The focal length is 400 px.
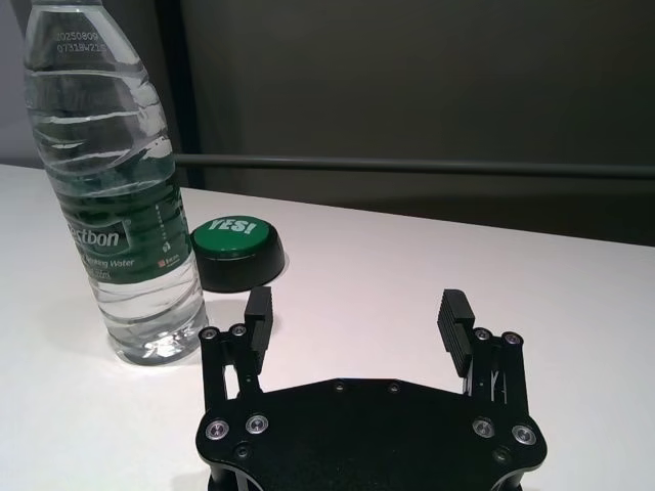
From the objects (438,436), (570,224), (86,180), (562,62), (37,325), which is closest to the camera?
(438,436)

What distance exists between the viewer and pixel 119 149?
0.20m

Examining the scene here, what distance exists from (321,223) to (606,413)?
11.56 inches

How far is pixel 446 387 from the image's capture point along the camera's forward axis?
247 mm

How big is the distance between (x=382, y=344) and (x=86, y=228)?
0.19 m

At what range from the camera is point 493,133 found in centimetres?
81.4

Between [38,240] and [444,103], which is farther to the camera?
[444,103]

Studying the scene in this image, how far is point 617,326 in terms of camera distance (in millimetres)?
289

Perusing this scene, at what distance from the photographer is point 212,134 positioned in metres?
0.93

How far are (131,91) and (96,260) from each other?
3.58 inches

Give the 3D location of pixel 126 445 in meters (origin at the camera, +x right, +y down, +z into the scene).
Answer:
(-0.110, 0.106, 0.216)

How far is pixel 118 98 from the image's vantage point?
19.0 centimetres

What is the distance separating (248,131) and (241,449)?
889mm

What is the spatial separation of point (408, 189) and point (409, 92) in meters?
0.21

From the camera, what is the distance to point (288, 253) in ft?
1.26

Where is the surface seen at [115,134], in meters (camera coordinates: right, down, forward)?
(-0.105, -0.056, 0.196)

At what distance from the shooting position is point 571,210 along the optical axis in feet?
2.86

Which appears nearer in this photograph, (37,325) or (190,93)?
(37,325)

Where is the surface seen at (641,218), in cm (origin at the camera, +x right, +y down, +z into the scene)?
(66.7, -6.8, 85.5)

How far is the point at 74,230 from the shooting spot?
0.21 m

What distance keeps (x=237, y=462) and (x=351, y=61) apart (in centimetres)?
81.9

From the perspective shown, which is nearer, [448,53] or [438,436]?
[438,436]

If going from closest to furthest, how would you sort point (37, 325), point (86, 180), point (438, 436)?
point (438, 436)
point (86, 180)
point (37, 325)
